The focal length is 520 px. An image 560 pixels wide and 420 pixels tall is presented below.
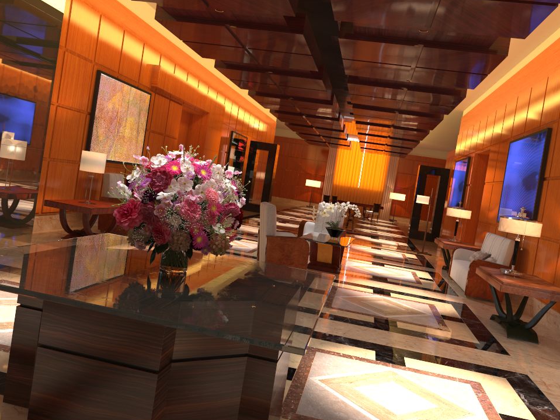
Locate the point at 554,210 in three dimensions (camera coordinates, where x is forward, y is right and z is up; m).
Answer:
(6.66, 3.51, -0.01)

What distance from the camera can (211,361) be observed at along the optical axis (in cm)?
225

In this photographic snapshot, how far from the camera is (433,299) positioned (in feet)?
23.3

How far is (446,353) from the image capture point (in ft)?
15.2

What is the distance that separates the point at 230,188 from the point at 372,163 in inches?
1054

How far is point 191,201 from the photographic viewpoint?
244 centimetres

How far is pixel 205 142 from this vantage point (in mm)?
13641

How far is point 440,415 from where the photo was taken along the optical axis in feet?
10.7

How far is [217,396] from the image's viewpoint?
2.30 meters

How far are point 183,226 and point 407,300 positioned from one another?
195 inches

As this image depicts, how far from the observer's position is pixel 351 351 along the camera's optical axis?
4.25 meters

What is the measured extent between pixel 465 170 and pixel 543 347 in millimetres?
8303

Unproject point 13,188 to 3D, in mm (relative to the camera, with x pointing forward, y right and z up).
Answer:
(6710, -3469, 275)

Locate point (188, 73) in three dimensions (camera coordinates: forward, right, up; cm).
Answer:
(1204, -215, 321)

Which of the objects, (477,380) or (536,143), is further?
(536,143)

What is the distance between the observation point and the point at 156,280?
241cm

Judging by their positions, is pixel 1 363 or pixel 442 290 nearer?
pixel 1 363

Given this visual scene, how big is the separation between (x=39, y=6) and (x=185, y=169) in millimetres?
5467

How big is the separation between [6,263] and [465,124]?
47.1 feet

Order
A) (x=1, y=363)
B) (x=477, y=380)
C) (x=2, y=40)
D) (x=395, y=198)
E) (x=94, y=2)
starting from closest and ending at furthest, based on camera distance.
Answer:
1. (x=1, y=363)
2. (x=477, y=380)
3. (x=2, y=40)
4. (x=94, y=2)
5. (x=395, y=198)

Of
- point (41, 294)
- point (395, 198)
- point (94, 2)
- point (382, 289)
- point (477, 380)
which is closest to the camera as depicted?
point (41, 294)

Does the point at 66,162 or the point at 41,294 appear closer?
the point at 41,294

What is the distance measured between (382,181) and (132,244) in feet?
89.0
